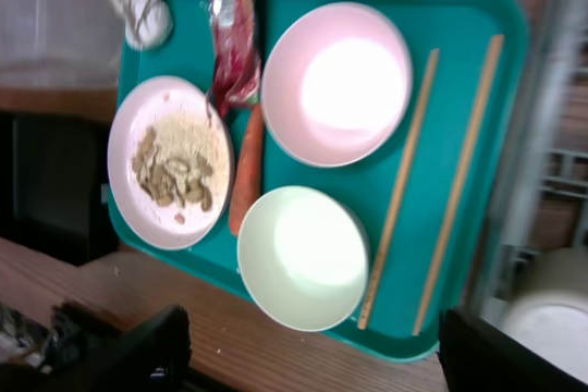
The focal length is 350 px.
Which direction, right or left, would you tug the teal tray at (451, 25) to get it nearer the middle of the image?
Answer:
left
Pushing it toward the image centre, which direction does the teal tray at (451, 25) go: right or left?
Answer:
left
